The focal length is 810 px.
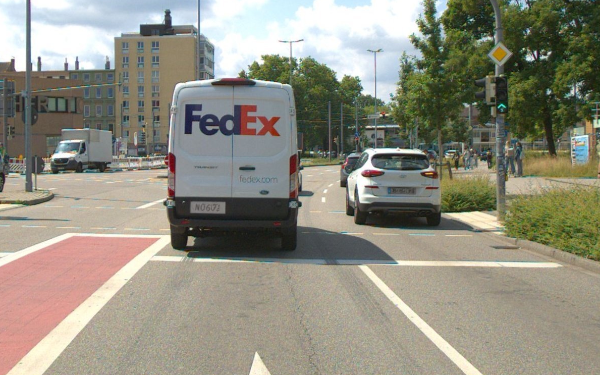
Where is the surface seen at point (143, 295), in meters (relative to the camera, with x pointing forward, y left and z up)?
(8.67, 1.68, -1.10)

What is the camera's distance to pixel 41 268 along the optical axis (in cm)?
1037

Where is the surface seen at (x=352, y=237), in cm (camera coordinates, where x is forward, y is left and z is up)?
(1498, -95, -86)

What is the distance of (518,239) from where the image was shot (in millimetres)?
14581

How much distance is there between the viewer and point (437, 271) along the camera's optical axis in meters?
10.7

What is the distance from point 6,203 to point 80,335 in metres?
16.6

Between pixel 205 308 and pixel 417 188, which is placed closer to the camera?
pixel 205 308

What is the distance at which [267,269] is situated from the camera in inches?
421

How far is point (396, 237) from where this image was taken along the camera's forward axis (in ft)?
49.2

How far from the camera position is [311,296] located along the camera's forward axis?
8.76 meters

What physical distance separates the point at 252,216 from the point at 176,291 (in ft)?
9.35

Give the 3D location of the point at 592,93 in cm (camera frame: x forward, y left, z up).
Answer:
(4695, -1645, 511)

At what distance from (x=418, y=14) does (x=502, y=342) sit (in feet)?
74.0

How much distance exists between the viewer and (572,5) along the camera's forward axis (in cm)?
5356

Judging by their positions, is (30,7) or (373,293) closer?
(373,293)

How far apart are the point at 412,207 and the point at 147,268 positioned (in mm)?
8001

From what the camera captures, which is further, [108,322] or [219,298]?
[219,298]

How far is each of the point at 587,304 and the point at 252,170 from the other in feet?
16.2

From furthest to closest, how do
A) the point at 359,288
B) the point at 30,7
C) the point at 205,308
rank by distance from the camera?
the point at 30,7 > the point at 359,288 > the point at 205,308

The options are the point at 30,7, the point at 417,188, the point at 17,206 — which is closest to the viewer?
the point at 417,188

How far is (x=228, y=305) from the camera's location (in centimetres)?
813

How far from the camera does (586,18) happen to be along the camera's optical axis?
48.6 meters

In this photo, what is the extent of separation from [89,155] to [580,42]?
33276mm
